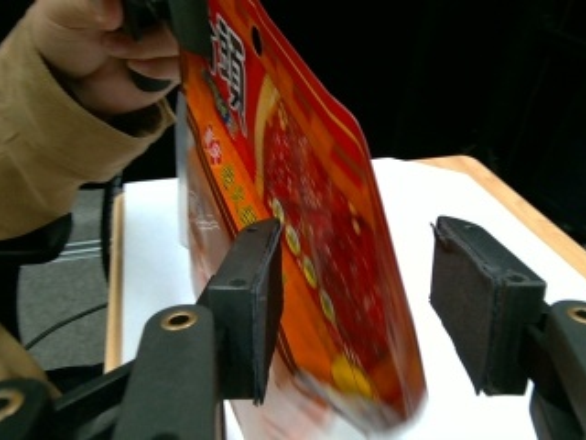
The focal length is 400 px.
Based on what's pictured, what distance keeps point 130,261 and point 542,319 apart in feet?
1.393

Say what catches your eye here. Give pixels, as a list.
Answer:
- bag (304, 184)

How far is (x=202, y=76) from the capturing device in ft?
0.550

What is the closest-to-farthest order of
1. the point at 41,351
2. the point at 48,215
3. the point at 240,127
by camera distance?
the point at 240,127
the point at 48,215
the point at 41,351

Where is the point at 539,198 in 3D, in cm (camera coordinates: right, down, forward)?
(101.2, -8.7, 155.3)

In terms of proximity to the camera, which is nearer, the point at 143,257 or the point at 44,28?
the point at 44,28

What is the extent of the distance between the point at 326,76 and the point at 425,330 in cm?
106.3

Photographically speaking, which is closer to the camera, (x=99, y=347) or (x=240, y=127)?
(x=240, y=127)

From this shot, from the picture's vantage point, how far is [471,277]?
7.8 centimetres

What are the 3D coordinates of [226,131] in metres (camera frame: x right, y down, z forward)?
(-0.026, -0.036, 0.162)

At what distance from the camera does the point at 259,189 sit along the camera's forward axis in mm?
152

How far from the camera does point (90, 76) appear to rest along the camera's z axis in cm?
27.3

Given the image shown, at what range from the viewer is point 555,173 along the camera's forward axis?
1464 millimetres

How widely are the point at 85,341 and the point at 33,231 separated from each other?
78.9 centimetres

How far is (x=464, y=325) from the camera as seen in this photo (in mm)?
82

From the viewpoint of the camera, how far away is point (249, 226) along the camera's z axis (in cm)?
10.1

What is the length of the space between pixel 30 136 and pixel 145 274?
0.171 meters

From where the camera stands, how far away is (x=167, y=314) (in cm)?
7.0
